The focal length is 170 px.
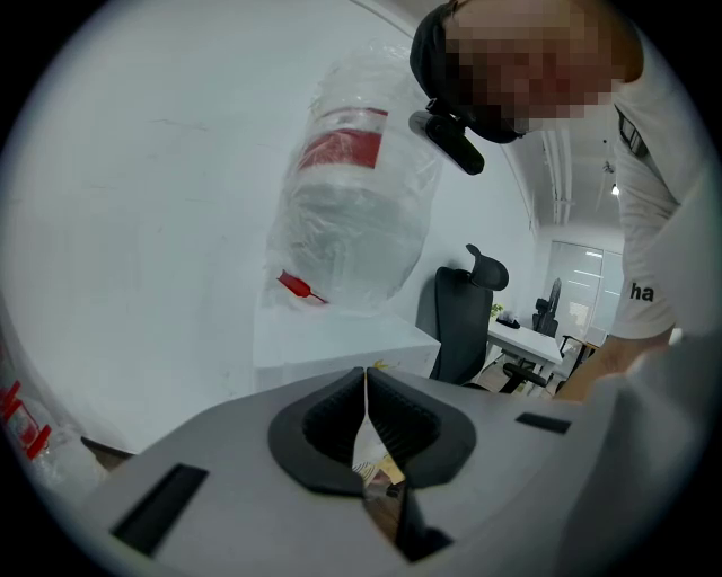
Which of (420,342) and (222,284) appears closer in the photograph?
(420,342)

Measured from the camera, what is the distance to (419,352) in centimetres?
23.7

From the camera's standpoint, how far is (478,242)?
82.9 centimetres

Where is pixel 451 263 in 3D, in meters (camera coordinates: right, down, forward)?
(0.403, -0.103, 0.708)

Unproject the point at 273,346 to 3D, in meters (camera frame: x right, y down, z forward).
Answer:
(-0.090, 0.062, 0.157)

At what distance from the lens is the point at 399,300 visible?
58.7cm

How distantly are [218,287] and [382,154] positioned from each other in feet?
1.27

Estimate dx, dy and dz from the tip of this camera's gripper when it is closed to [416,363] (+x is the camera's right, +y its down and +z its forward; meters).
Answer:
(0.076, 0.066, 0.131)

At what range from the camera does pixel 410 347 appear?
0.22 m

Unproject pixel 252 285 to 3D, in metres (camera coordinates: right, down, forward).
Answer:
(-0.239, -0.001, 0.333)

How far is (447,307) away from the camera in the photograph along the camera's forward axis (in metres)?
0.59

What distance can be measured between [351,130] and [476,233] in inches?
35.30

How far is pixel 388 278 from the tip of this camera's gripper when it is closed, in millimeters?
141

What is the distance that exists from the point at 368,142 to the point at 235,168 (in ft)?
0.94

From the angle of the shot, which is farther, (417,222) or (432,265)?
(432,265)

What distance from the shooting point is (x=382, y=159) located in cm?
17.5

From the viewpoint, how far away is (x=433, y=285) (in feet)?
2.18

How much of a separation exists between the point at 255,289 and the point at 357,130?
34.7 centimetres

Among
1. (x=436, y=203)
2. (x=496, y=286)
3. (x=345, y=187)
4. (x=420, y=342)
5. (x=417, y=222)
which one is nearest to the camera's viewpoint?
(x=345, y=187)

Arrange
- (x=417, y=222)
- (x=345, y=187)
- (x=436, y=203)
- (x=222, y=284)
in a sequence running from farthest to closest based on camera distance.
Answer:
(x=436, y=203), (x=222, y=284), (x=417, y=222), (x=345, y=187)

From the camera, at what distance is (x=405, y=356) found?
0.22 meters

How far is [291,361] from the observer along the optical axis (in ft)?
0.46

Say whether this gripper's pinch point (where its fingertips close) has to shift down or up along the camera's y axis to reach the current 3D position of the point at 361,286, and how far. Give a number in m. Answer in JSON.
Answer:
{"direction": "up", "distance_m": 0.052}

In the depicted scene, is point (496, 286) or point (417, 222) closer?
point (417, 222)

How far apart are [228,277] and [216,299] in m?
0.06

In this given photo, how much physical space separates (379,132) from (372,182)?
0.228ft

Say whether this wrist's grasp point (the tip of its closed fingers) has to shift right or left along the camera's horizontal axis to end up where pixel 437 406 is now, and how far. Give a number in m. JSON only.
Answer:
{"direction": "right", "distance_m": 0.024}
